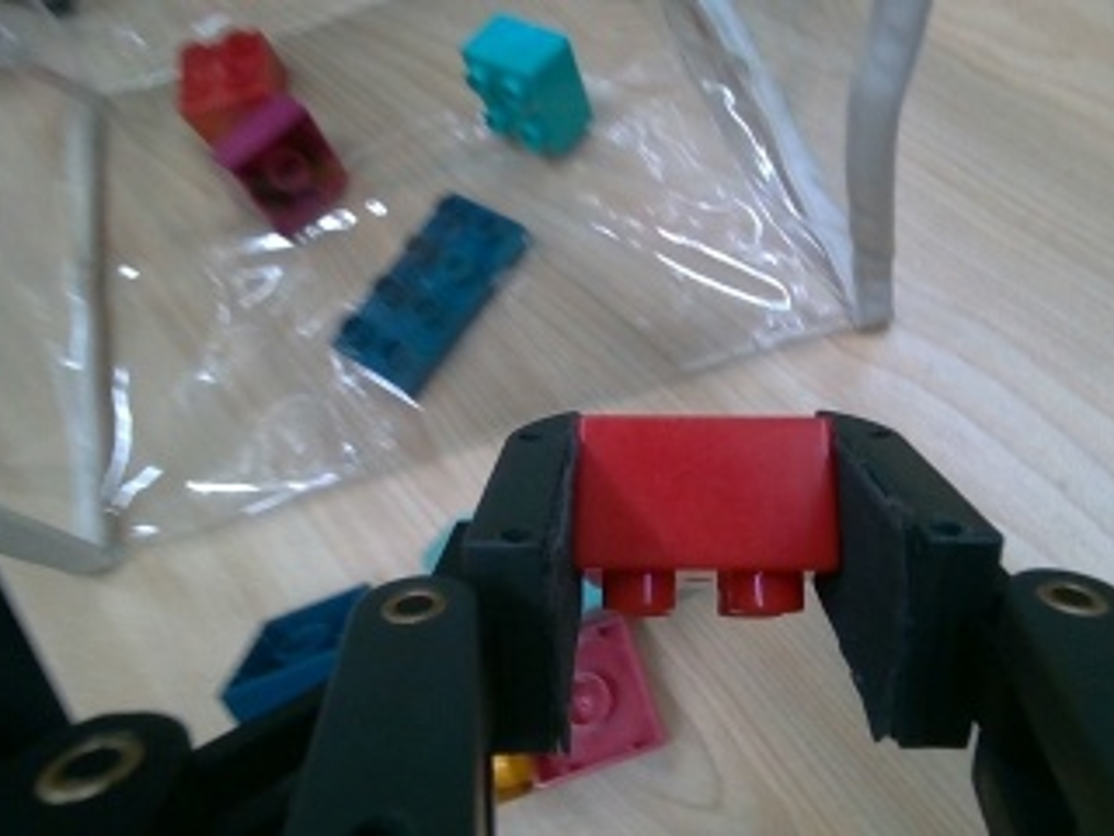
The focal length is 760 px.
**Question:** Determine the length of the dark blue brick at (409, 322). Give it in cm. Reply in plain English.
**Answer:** Physically, the dark blue brick at (409, 322) is about 6.0 cm in length.

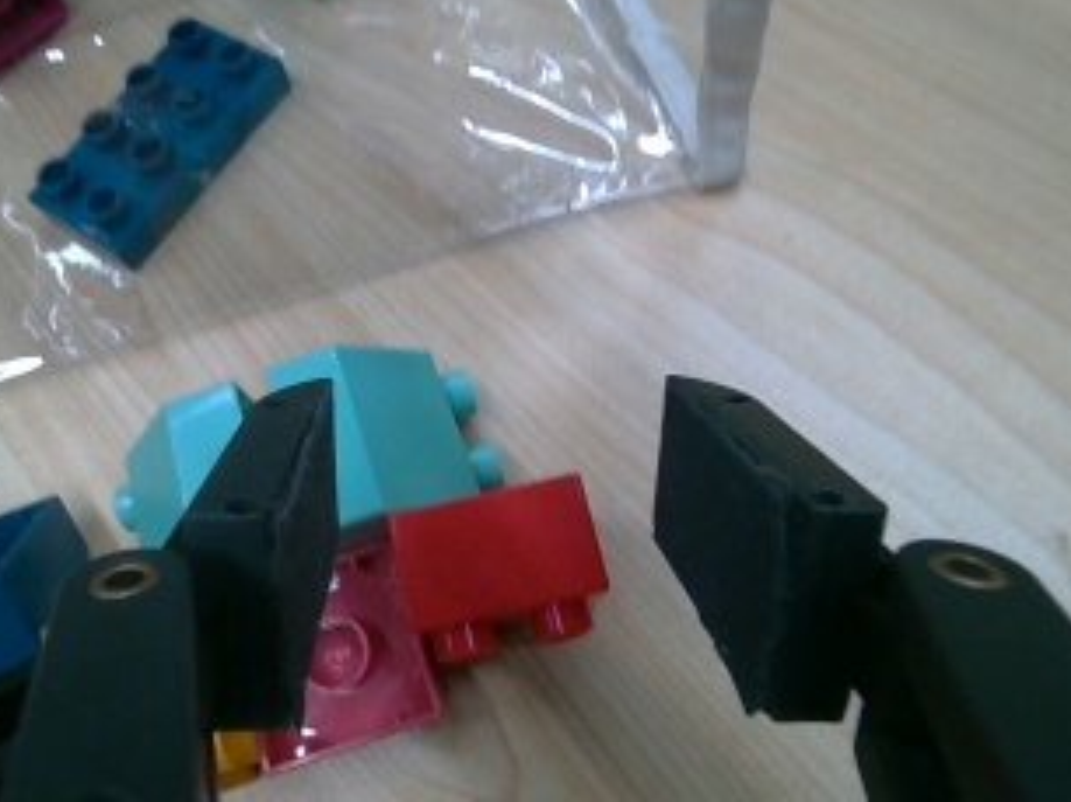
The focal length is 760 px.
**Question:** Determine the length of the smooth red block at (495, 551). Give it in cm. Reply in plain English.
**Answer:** Physically, the smooth red block at (495, 551) is about 3.0 cm in length.

